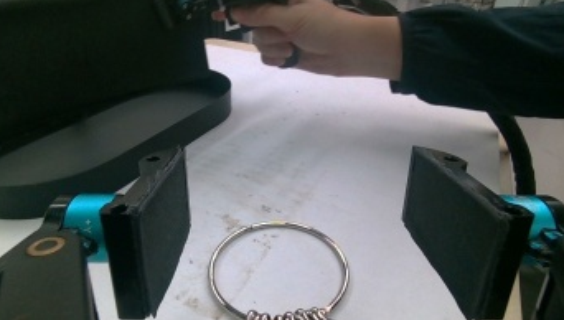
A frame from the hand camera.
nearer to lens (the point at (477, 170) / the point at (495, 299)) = the point at (495, 299)
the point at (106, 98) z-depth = 33.2 centimetres
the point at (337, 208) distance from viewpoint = 28.2 centimetres
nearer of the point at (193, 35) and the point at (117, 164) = the point at (117, 164)
